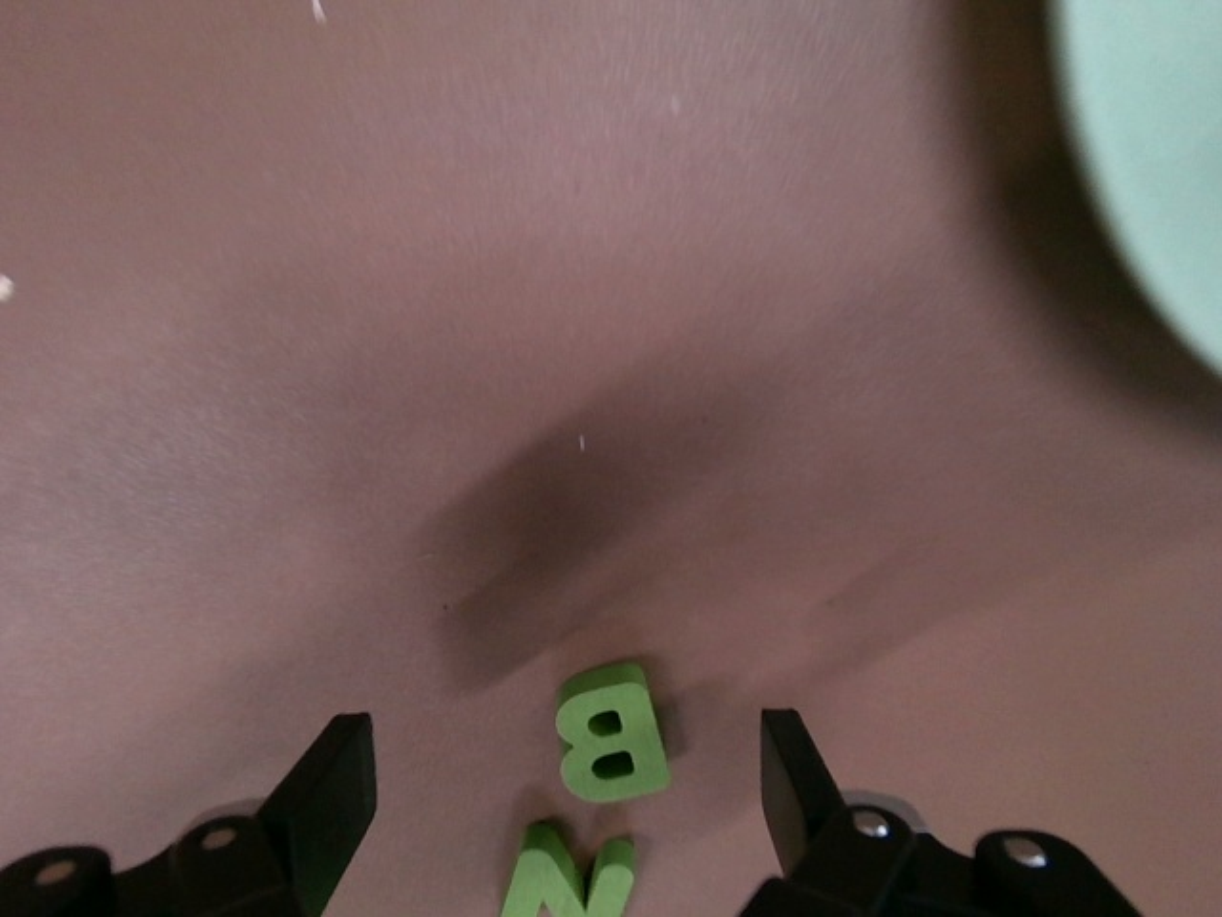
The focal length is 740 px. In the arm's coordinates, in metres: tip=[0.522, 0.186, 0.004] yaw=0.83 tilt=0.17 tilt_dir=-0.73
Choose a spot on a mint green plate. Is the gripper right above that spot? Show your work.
Mint green plate: pixel (1138, 62)
Where the gripper would land: (567, 718)
Offset right in the image ≈ 0.106 m
Offset up in the image ≈ 0.133 m
Image right, in the arm's axes = (cos(yaw), sin(yaw)) = (cos(0.83), sin(0.83)) = (0.675, 0.738)
Image up, in the arm's axes = (-sin(yaw), cos(yaw)) = (-0.738, 0.675)
Move = offset right × image right + offset up × image up = 0.106 × (0.675, 0.738) + 0.133 × (-0.738, 0.675) = (-0.027, 0.168) m
Goal = tip + move = (0.522, 0.186) + (-0.027, 0.168) = (0.495, 0.354) m
Length of the move = √((-0.027)² + 0.168²) = 0.170 m
Lined up (within 0.02 m)? 0.170 ≥ 0.02, so no
